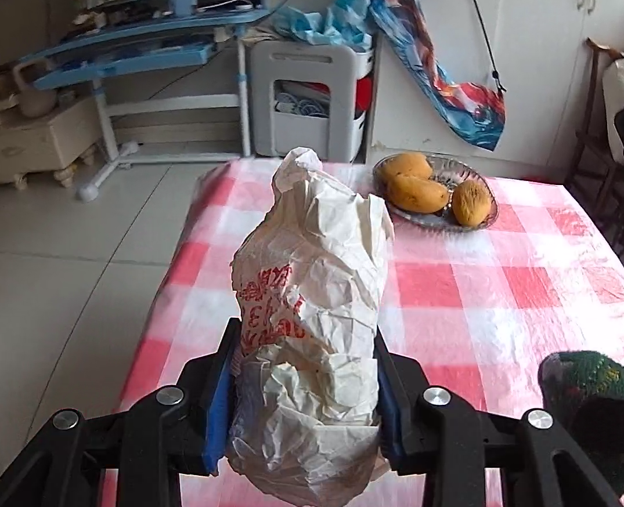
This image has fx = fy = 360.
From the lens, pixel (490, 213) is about 35.3 centimetres away.
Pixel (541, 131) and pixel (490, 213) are 115.6 centimetres apart.
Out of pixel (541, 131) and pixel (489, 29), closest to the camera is pixel (489, 29).
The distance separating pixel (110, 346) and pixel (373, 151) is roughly 106.0 centimetres.
